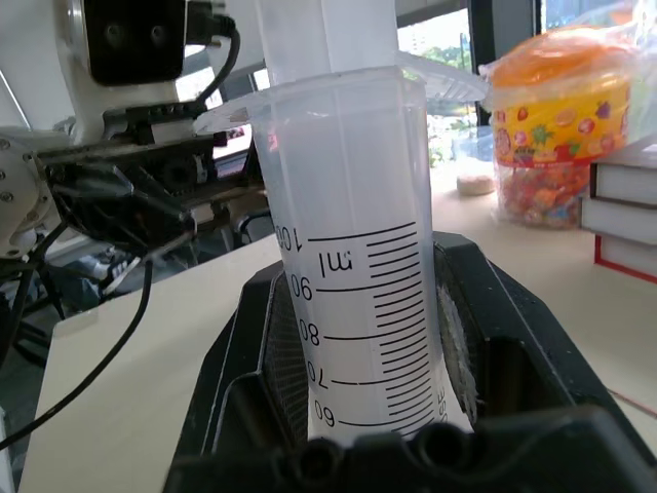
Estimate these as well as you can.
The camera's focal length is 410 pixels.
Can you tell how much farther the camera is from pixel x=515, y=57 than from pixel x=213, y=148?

26.1 cm

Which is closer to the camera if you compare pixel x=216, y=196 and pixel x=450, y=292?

Pixel x=450, y=292

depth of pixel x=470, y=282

7.1 cm

